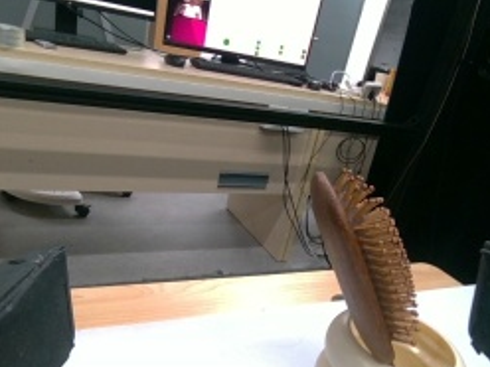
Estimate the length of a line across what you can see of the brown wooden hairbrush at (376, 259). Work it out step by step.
True span: about 4.1 cm
Edges: (337, 274), (404, 250)
Span in the image = sqrt((404 - 337)^2 + (274 - 250)^2) = 71 px
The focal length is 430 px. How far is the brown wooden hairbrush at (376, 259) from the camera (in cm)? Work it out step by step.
Depth = focal length * true span / span in the image = 430 * 4.1 / 71 = 24.8 cm
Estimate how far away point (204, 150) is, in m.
1.525
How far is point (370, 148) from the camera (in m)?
1.714
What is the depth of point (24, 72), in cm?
115.1
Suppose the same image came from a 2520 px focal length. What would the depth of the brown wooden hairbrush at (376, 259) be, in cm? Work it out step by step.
Depth = focal length * true span / span in the image = 2520 * 4.1 / 71 = 145.5 cm
